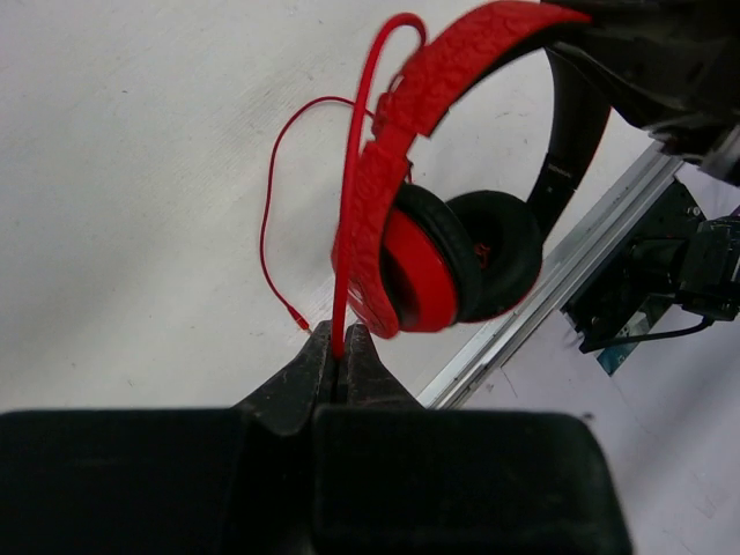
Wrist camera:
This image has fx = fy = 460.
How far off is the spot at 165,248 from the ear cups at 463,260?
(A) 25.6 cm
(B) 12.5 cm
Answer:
A
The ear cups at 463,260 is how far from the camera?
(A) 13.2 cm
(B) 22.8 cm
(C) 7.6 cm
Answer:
B
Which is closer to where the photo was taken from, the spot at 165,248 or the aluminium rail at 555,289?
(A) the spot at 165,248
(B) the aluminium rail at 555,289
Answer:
A
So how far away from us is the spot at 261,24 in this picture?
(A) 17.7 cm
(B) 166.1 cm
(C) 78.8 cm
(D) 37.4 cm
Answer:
D
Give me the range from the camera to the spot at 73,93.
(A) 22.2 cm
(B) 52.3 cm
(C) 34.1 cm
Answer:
C
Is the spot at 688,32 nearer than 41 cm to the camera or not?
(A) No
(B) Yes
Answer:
B
